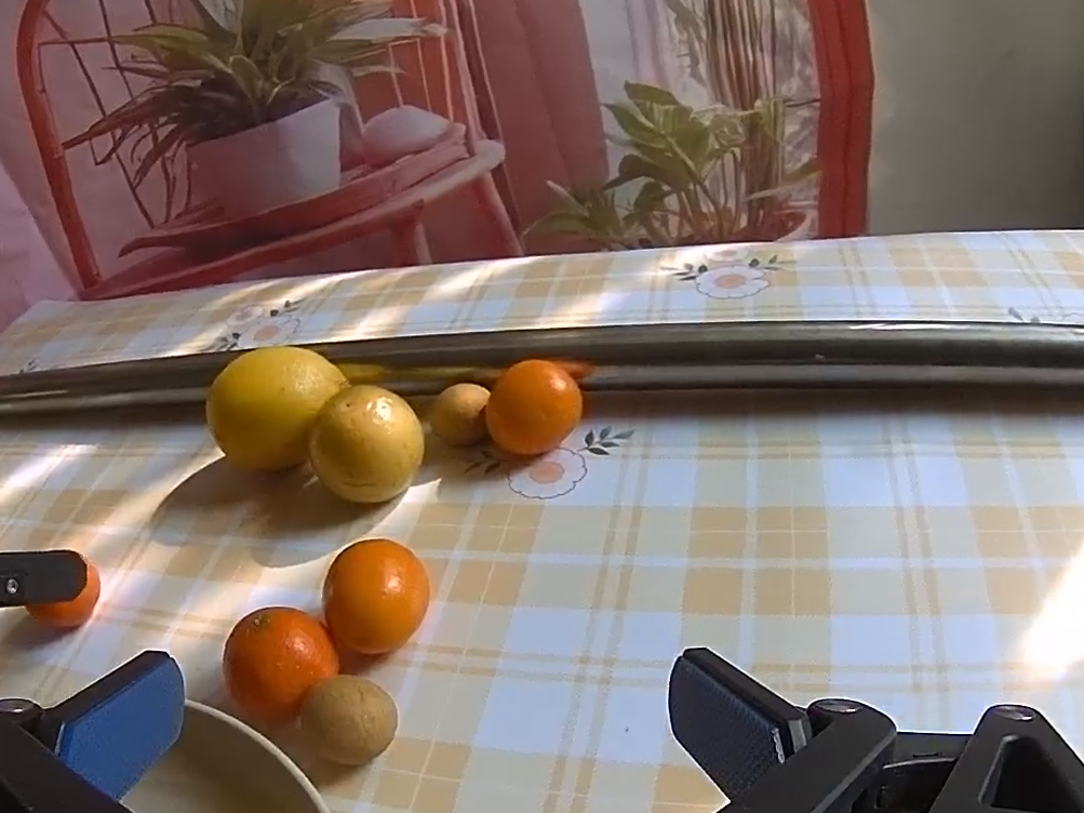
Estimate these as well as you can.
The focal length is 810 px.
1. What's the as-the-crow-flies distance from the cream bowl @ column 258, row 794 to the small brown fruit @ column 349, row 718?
3.4 centimetres
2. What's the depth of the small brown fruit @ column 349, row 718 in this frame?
22.1 centimetres
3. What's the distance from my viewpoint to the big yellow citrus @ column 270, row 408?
32.5 centimetres
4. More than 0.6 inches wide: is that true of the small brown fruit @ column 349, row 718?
yes
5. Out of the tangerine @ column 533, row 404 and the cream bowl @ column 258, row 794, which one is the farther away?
the tangerine
